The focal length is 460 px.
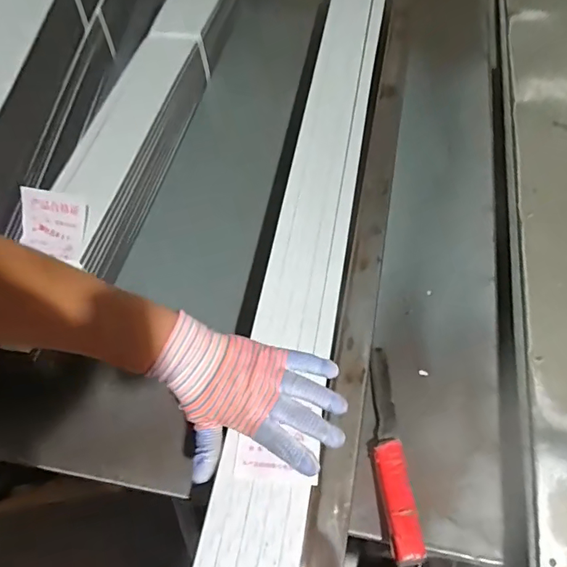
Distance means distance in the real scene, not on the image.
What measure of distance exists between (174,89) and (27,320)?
1.673 feet

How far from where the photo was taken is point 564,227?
23.90 inches

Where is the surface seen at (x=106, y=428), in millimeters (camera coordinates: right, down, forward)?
(-216, 178, 554)

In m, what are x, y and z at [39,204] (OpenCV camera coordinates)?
(-0.286, -0.091, 0.549)

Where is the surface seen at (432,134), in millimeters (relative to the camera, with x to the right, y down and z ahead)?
(223, -222, 699)

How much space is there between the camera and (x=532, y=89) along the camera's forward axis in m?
0.792

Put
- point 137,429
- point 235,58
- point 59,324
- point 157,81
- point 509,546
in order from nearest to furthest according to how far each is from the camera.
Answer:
point 59,324 → point 509,546 → point 137,429 → point 157,81 → point 235,58

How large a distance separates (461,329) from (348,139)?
0.957 ft

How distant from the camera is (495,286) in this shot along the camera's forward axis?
0.594 metres

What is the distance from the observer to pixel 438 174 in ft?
2.171

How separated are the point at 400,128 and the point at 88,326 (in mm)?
501

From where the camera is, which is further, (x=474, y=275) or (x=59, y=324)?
(x=474, y=275)

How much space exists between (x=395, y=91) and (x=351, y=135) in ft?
0.459

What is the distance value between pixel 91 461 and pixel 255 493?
0.280 metres

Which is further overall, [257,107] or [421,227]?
[257,107]

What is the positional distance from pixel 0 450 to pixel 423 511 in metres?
0.492

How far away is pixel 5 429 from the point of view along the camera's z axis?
52.6 cm

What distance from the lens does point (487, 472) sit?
0.482m

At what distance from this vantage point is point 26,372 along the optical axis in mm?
503

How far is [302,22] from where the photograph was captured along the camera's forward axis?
3.069 ft

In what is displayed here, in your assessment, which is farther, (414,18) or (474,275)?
(414,18)

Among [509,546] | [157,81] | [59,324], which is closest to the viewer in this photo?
[59,324]

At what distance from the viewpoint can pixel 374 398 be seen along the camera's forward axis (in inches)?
20.19
